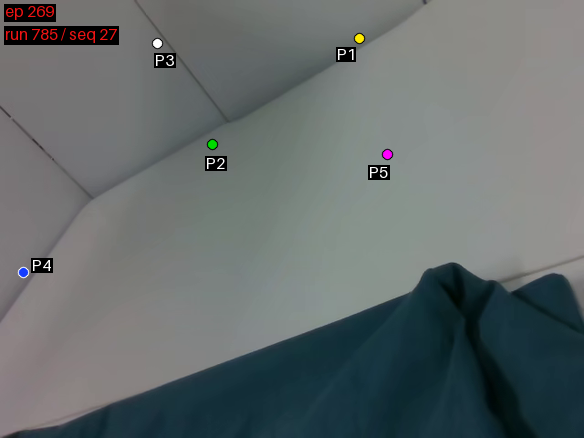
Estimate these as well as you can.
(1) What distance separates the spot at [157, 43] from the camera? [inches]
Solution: 37.2 in.
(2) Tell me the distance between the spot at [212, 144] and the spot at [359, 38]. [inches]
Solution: 12.3 in.
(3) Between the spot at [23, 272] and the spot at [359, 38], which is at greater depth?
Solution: The spot at [23, 272].
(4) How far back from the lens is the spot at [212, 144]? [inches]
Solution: 38.7 in.
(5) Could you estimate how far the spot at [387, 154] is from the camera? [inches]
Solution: 22.4 in.
